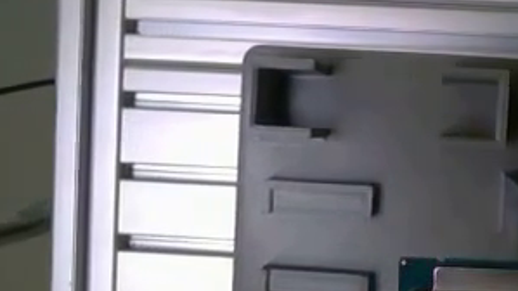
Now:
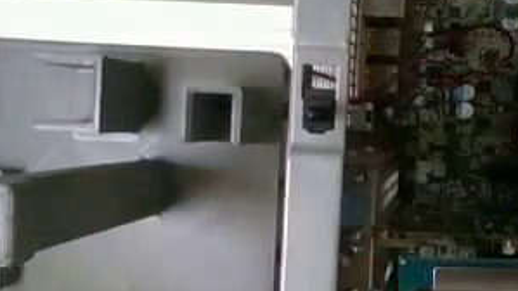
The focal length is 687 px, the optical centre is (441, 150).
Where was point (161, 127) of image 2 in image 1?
out of view
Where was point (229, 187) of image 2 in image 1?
out of view
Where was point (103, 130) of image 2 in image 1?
[504, 146]
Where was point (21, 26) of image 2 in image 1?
[377, 39]
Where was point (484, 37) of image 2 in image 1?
out of view
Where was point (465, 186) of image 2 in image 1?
out of view
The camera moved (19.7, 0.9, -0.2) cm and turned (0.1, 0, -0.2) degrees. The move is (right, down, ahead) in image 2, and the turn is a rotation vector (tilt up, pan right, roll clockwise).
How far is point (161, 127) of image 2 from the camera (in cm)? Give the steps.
In image 1: out of view, so can't triangulate
Estimated depth ≈ 36.9 cm
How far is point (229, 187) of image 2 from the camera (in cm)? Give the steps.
In image 1: out of view, so can't triangulate
Estimated depth ≈ 37.0 cm
